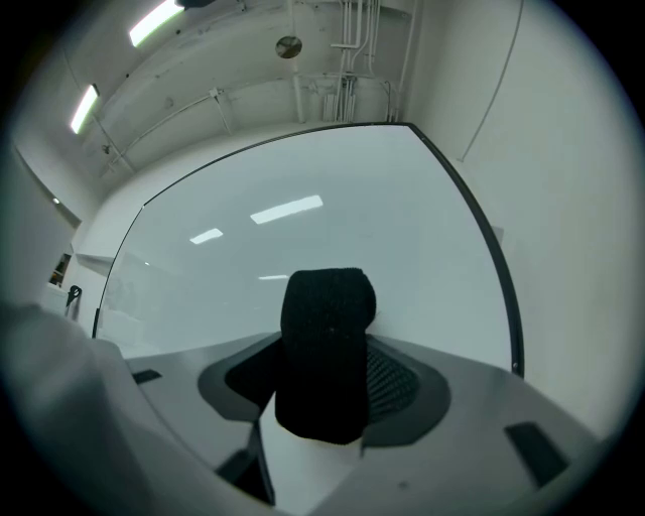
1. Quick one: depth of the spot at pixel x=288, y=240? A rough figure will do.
The spot at pixel x=288, y=240 sits about 16 cm away.
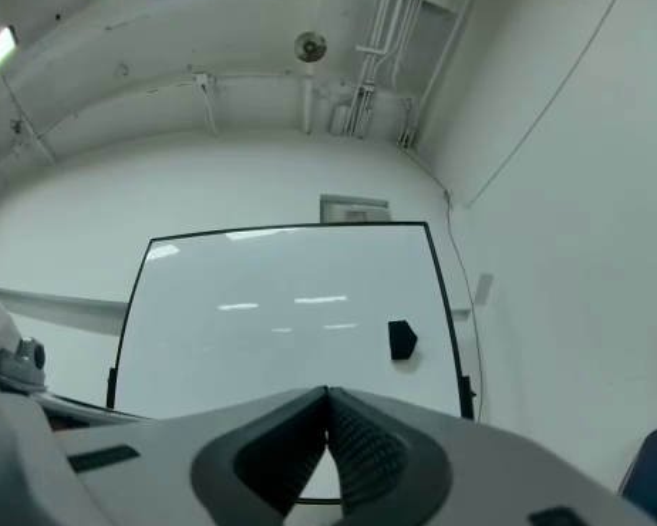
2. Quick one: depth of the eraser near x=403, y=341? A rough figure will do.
The eraser near x=403, y=341 sits about 55 cm away.
